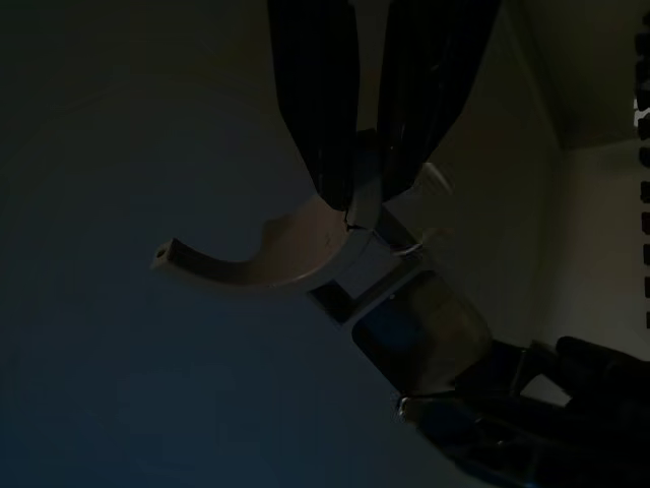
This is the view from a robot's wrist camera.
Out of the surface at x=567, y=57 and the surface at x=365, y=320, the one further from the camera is the surface at x=567, y=57.
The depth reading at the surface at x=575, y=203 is 84.7 cm.
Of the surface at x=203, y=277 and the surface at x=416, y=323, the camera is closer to the surface at x=203, y=277.
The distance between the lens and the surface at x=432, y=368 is 13.8 cm.
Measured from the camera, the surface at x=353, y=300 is 14.0 cm away.
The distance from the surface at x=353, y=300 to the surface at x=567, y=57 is 93.4 cm.
